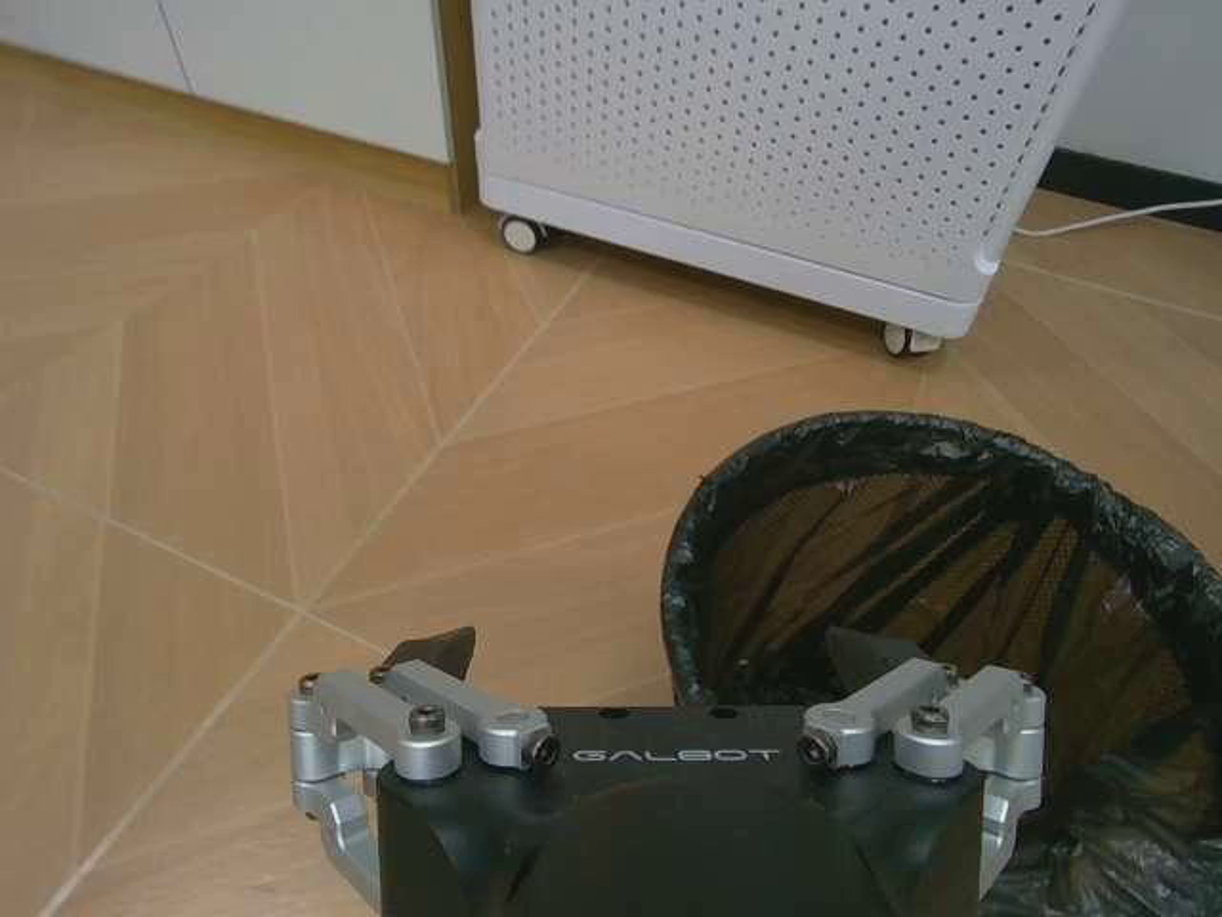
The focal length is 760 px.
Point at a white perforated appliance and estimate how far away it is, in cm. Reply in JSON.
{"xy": [842, 153], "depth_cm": 67.4}
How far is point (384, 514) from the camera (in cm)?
64.9
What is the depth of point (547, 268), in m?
0.898
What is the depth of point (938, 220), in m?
0.681
